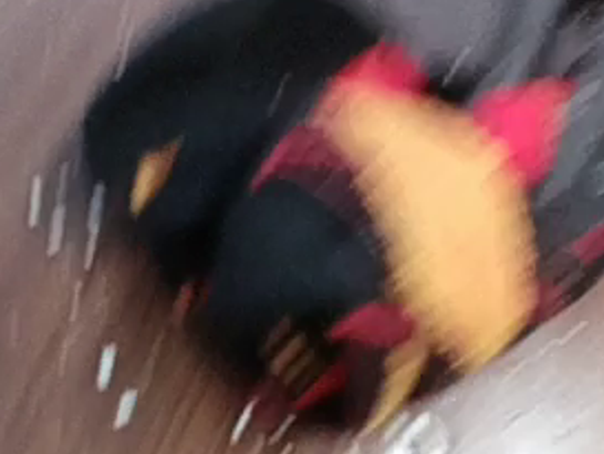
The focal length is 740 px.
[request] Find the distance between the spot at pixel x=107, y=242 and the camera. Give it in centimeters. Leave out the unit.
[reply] 16.5
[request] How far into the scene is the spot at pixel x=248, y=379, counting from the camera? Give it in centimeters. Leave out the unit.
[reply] 15.1
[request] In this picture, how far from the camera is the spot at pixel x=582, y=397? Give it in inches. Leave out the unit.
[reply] 6.3
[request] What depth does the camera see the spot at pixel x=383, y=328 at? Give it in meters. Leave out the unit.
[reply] 0.113
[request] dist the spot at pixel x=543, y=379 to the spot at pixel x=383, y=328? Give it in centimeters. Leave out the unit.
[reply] 6.7
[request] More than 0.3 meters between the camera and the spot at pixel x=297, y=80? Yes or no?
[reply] no
